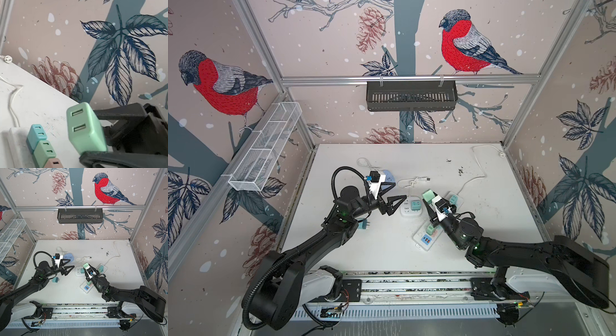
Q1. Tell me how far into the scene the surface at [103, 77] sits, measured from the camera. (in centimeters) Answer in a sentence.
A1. The depth is 75.1cm.

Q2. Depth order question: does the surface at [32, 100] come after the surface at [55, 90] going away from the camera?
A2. no

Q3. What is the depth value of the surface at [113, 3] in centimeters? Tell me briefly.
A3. Looks like 65.9cm.

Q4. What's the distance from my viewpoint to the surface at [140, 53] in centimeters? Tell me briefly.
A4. Maybe 69.7cm.

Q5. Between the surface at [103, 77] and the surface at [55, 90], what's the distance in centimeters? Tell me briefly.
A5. Best guess: 19.5cm.

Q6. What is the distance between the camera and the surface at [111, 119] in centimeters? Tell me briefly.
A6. 22.1cm from the camera.

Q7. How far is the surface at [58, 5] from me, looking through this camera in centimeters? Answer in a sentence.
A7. I'd estimate 70.0cm.

